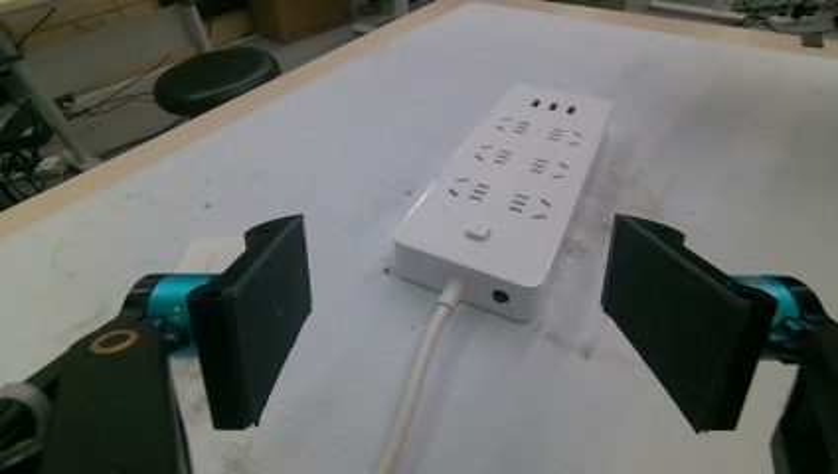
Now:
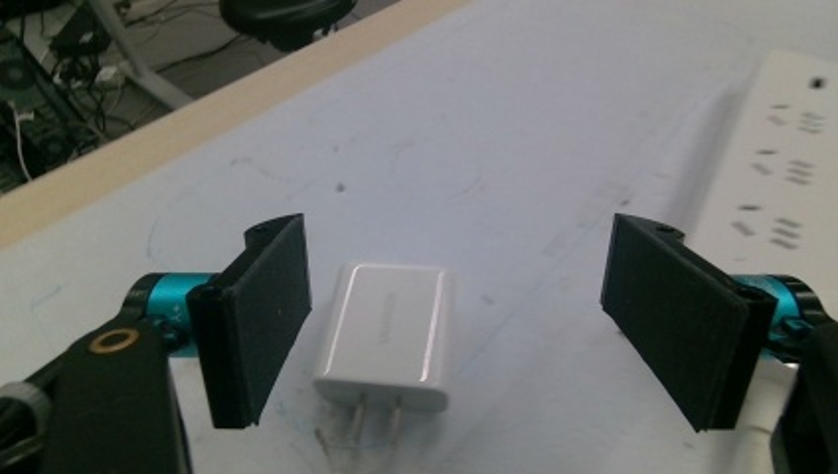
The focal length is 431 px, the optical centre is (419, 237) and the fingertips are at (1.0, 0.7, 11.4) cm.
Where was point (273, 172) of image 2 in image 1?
[158, 201]
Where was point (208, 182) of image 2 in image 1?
[106, 213]
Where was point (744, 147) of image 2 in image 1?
[472, 145]
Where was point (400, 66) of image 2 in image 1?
[268, 119]
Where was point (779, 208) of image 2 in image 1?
[481, 178]
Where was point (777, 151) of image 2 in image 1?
[492, 146]
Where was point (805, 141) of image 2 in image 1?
[512, 138]
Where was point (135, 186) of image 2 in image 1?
[47, 221]
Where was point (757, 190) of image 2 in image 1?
[471, 170]
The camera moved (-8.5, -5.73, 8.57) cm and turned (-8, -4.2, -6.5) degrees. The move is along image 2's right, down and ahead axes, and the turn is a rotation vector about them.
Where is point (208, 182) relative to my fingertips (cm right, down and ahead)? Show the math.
In image 1: (106, 213)
Lens distortion: small
With the camera's turn undone = (106, 213) rotated by (8, 4.2, 6.5) degrees = (153, 122)
Parallax in y = 122 - 182 = -60 px
Pixels from centre = 122 - 237 = -115 px
Depth = (focal length × move down - pixels from centre × move ahead) / parallax = (431 × (-5.73) - (-115) × 8.57) / (-60) = (-2469.63 - (-985.55)) / (-60) = -1484.08 / (-60) = 24.7 cm
Right of the camera = (x - centre x) × depth / focal length = (208 - 419) × 24.7 / 431 = -12.1 cm
Down from the camera = (y - centre y) × depth / focal length = (182 - 237) × 24.7 / 431 = -3.2 cm
From the fingertips = (right, down, depth) - fingertips = (-12.1, -3.2, 24.7) - (1.0, 0.7, 11.4) = (-13.1, -3.9, 13.3) cm
Between the fingers? no
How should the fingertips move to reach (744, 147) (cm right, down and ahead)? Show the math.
In image 1: (472, 145)
Lens distortion: small
With the camera's turn undone = (472, 145) rotated by (8, 4.2, 6.5) degrees = (521, 87)
Parallax in x = 521 - 744 = -223 px
Pixels from centre = 521 - 419 = 102 px
Depth = (focal length × move right - pixels from centre × move ahead) / parallax = (431 × (-8.5) - 102 × 8.57) / (-223) = (-3663.5 - 874.14) / (-223) = -4537.64 / (-223) = 20.3 cm
Right of the camera ≈ 15.5 cm
Down from the camera ≈ -4.3 cm
From the fingertips = (right, down, depth) - fingertips = (15.5, -4.3, 20.3) - (1.0, 0.7, 11.4) = (14.5, -5.0, 8.9) cm
Between the fingers? no
